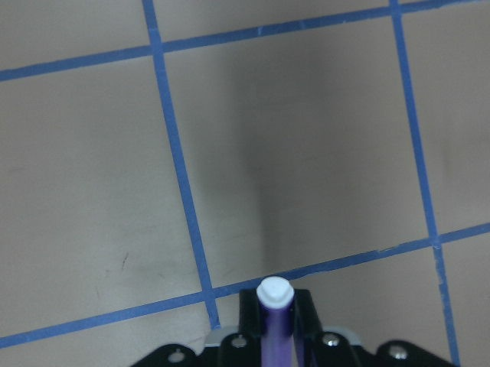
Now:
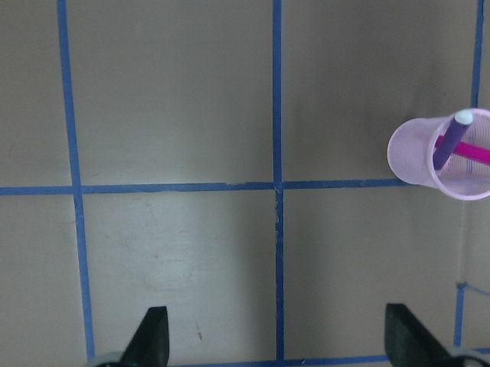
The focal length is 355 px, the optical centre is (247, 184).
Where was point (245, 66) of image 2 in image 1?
[376, 114]
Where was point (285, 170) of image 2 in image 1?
[440, 222]
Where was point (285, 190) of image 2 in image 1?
[443, 245]
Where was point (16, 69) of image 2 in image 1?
[118, 166]
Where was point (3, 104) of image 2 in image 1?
[107, 210]
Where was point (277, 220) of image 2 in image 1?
[440, 282]
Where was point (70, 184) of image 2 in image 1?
[199, 290]
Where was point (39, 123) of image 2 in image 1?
[153, 224]
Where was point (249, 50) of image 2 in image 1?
[377, 96]
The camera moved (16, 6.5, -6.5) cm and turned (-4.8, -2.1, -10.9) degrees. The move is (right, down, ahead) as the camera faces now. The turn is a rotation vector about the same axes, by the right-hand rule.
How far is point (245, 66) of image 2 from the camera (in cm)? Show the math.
In image 1: (376, 114)
Lens distortion: small
Corrected for the turn = (376, 114) rotated by (4.8, 2.1, 10.9) degrees = (408, 109)
Parallax in x = 408 − 245 = 163 px
Pixels from centre = 408 − 247 = 161 px
Depth = (focal length × move right − pixels from centre × move ahead) ÷ parallax = (355 × 16 − 161 × (-6.5)) ÷ 163 = (5680 − (-1046.5)) ÷ 163 = 6726.5 ÷ 163 = 41.3 cm
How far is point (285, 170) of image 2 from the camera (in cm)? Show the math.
In image 1: (440, 222)
Lens distortion: small
Corrected for the turn = (440, 222) rotated by (4.8, 2.1, 10.9) degrees = (447, 230)
Parallax in x = 447 − 285 = 162 px
Pixels from centre = 447 − 247 = 200 px
Depth = (focal length × move right − pixels from centre × move ahead) ÷ parallax = (355 × 16 − 200 × (-6.5)) ÷ 162 = (5680 − (-1300)) ÷ 162 = 6980 ÷ 162 = 43.1 cm
